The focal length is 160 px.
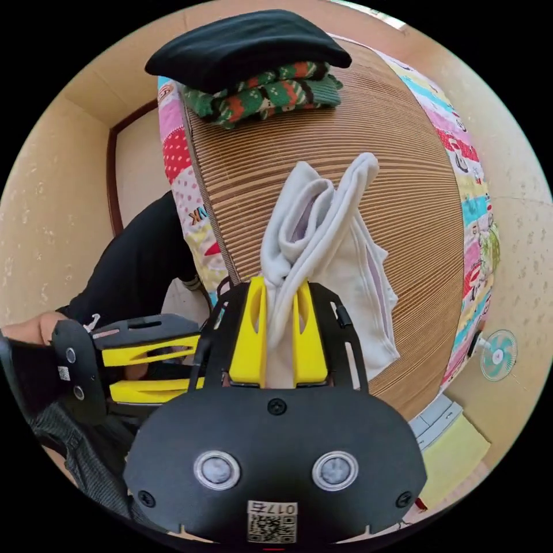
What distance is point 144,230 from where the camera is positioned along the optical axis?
26.5 cm

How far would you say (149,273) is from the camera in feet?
0.90

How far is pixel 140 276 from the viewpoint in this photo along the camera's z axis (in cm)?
25.8

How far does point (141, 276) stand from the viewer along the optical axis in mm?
261

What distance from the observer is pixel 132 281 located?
244 millimetres

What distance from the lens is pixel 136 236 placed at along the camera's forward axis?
0.26m

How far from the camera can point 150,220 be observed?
274mm

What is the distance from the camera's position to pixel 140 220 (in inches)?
10.59
